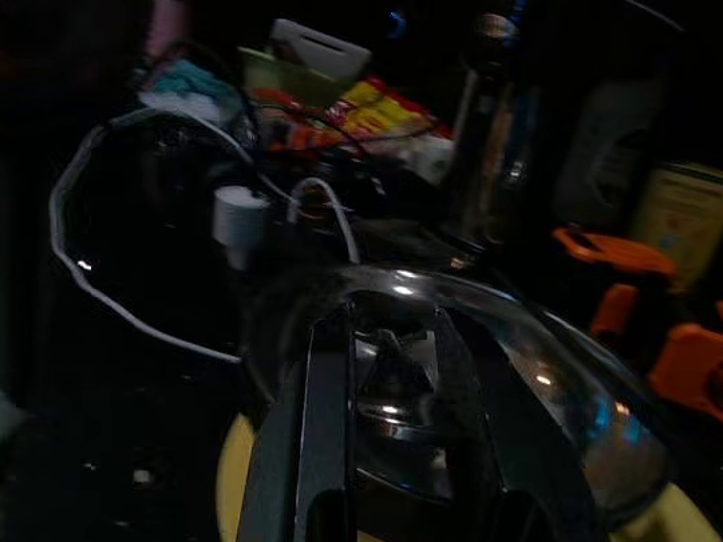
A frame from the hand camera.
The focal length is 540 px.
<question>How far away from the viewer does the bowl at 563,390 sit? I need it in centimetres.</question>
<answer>I'd estimate 20.6 centimetres.</answer>
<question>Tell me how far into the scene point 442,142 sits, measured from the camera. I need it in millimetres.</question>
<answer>Around 719 millimetres.</answer>
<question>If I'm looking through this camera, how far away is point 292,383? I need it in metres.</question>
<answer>I'd say 0.084 metres.</answer>
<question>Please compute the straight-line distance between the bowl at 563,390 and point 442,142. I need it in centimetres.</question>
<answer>Roughly 55.7 centimetres.</answer>
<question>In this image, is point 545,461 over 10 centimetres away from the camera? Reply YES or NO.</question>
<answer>NO</answer>
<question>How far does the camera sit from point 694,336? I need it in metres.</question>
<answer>That's 0.359 metres.</answer>
